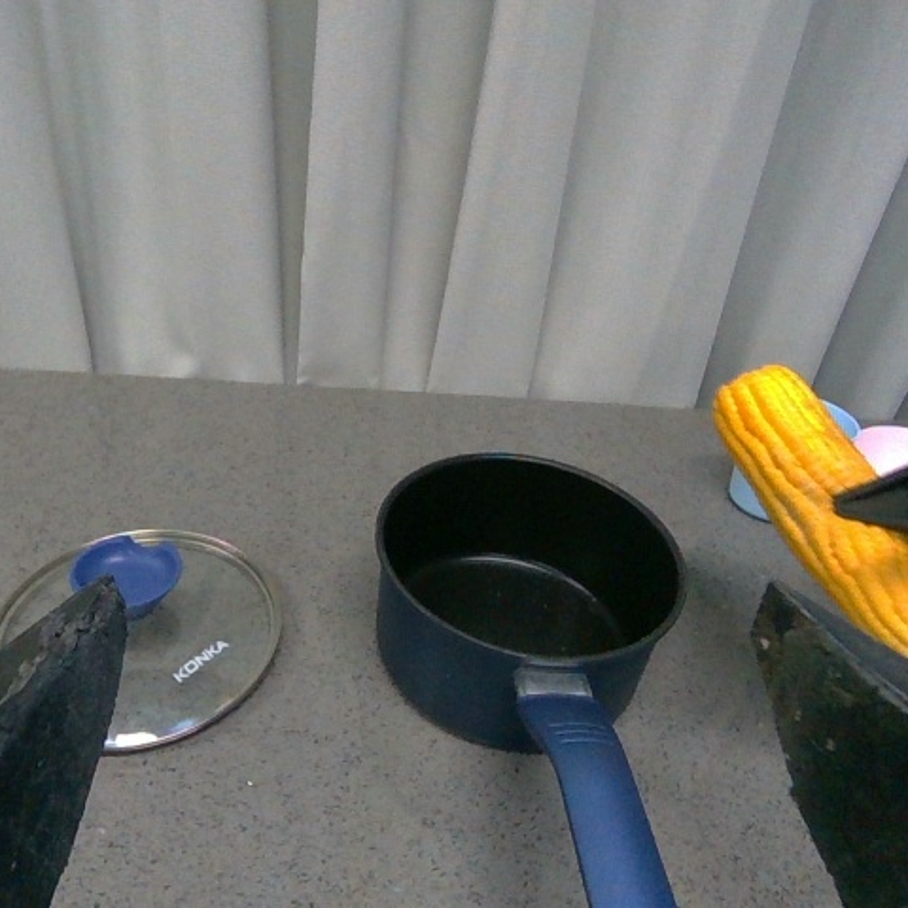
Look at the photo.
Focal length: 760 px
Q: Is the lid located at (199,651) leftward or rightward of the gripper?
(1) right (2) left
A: 2
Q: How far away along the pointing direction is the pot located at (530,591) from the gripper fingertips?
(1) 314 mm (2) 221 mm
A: 1
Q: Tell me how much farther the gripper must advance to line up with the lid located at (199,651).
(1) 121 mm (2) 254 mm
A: 2
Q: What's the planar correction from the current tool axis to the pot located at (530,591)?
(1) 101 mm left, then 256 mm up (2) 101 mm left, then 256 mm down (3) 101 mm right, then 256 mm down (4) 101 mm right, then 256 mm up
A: 3
